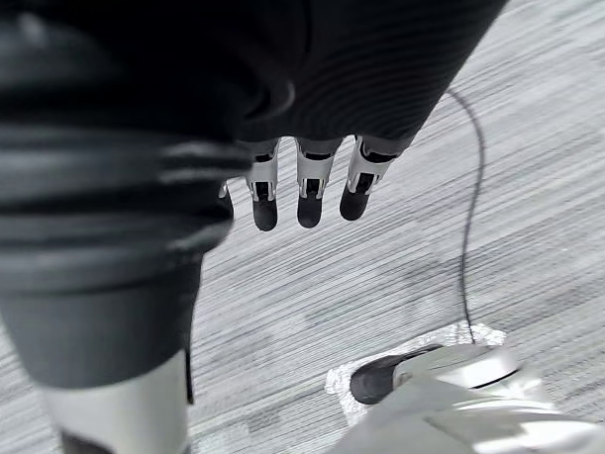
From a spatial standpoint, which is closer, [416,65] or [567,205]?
[416,65]

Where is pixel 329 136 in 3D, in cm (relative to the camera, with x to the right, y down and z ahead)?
(0.8, -2.6, 8.9)

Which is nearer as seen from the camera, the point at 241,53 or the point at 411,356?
the point at 241,53

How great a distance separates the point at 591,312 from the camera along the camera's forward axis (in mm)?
475

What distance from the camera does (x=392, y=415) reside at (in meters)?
0.259

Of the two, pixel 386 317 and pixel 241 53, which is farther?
pixel 386 317

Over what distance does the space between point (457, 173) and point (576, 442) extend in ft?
1.526

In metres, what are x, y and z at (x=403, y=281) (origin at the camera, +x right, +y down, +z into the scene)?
(0.185, 0.101, 0.553)

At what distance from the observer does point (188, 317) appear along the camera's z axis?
0.068 meters

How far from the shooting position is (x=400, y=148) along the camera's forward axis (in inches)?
4.47

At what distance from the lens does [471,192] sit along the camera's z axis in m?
0.564

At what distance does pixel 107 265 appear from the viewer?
5.0cm

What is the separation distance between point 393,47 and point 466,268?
0.557 m

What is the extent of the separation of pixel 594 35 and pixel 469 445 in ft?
2.550

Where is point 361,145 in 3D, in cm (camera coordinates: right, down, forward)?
(2.5, -3.4, 12.8)

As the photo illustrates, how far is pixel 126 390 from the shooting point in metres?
0.060

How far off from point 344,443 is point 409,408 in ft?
0.219

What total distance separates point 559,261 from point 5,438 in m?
1.324

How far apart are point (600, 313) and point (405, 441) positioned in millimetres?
465

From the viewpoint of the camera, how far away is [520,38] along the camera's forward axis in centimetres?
61.2

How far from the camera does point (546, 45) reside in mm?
597
